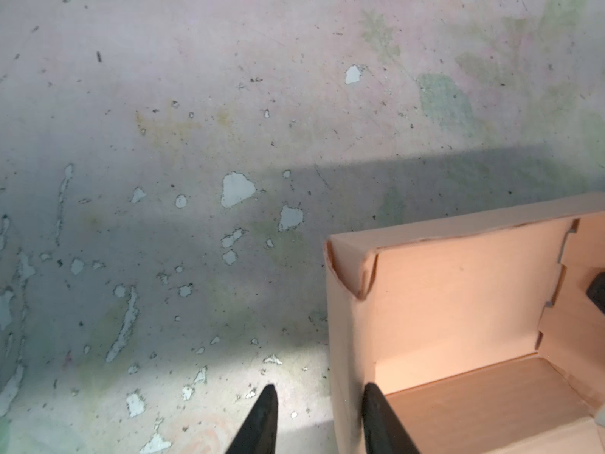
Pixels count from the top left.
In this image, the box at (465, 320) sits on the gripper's right.
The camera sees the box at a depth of 14.9 cm.
